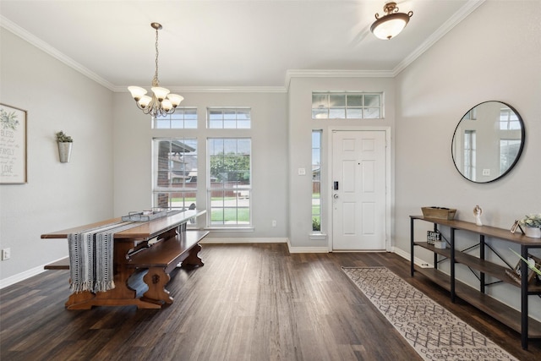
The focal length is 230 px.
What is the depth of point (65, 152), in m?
3.230
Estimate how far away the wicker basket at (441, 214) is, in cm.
251.6
